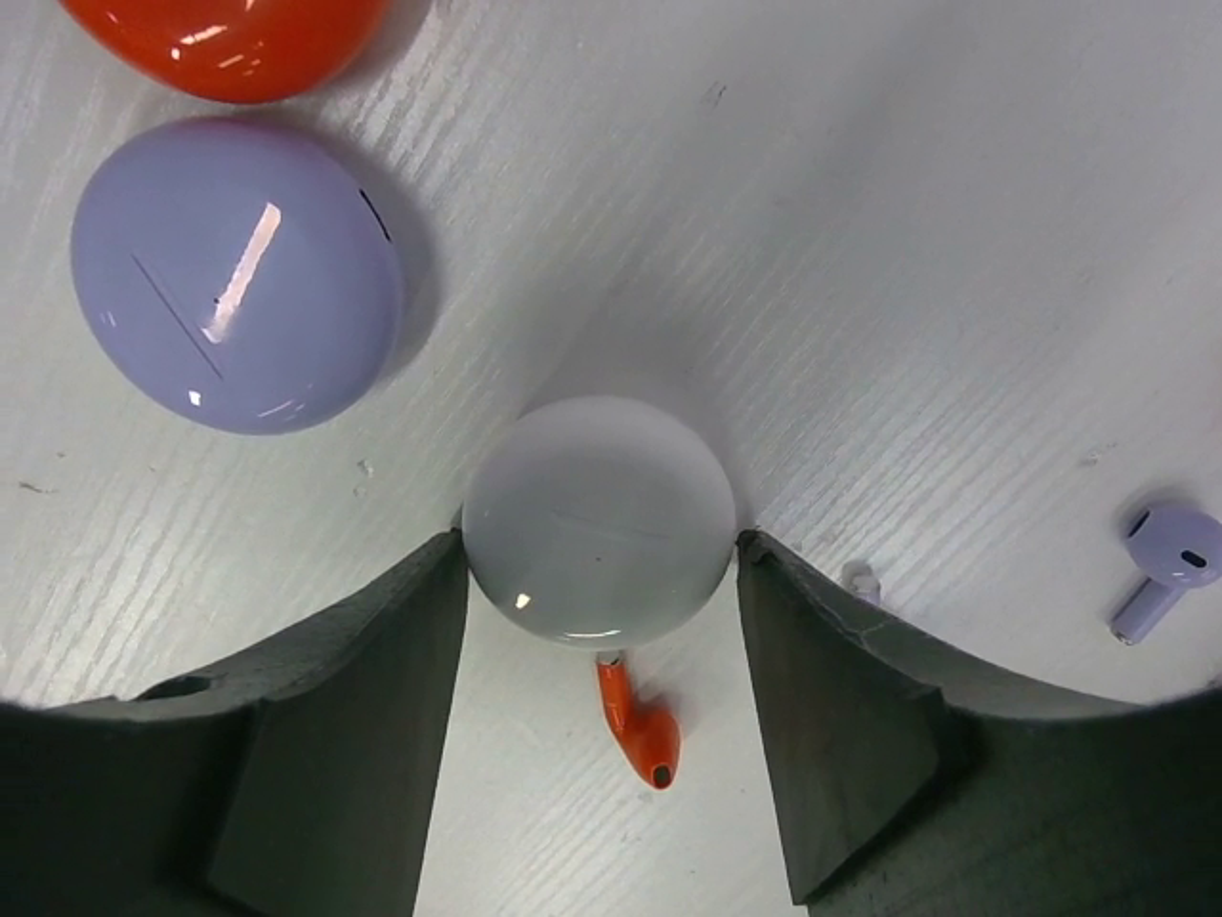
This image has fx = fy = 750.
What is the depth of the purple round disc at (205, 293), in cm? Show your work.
True size ≈ 4.6 cm
Edge pixels: (108, 352), (365, 198)
Apparent size = sqrt((365 - 108)^2 + (352 - 198)^2) = 300 px
Distance = focal length * true size / apparent size = 750 * 4.6 / 300 = 11.5 cm
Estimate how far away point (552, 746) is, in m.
0.173
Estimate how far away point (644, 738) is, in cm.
16.2
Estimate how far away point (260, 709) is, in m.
0.063
